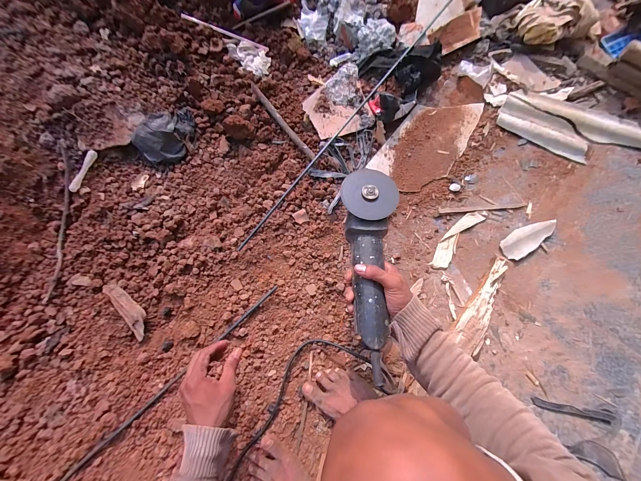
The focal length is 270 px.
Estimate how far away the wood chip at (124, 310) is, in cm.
58.1
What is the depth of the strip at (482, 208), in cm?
70.8
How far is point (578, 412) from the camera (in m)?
0.571
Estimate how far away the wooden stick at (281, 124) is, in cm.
71.8
